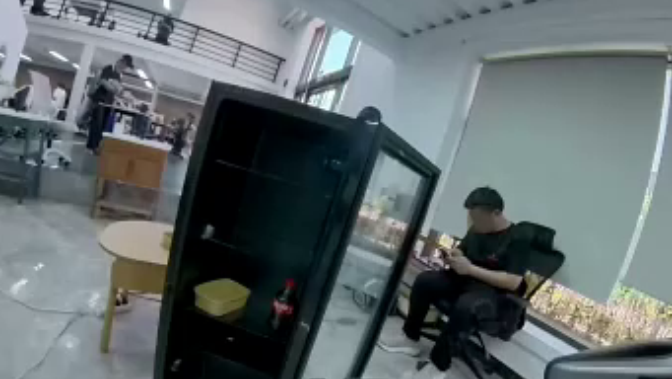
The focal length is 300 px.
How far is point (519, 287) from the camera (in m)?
1.55
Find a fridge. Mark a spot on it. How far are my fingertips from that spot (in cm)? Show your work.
Where the fingertips would meet: at (357, 371), depth: about 11.0 cm
Fridge: at (334, 222), depth: about 59.3 cm
Ahead = object depth - fingertip depth = 59.3 - 11.0 = 48.3 cm
Right of the fingertips: about -1.4 cm
Down from the fingertips: about -7.9 cm
Straight-line distance = sqrt(ahead^2 + right^2 + down^2) = sqrt(48.3^2 + (-1.4)^2 + (-7.9)^2) = 49.0 cm
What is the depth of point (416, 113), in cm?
293.2
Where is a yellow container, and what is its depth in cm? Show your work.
Position in the image: (219, 297)
Edges: (196, 298), (247, 298)
Apparent size = 247 - 196 = 51 px
Physical size: about 14.5 cm
Depth = focal length * physical size / apparent size = 300 * 14.5 / 51 = 85.3 cm
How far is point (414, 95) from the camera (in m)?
2.97
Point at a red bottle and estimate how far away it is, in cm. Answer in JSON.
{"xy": [286, 303], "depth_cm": 77.0}
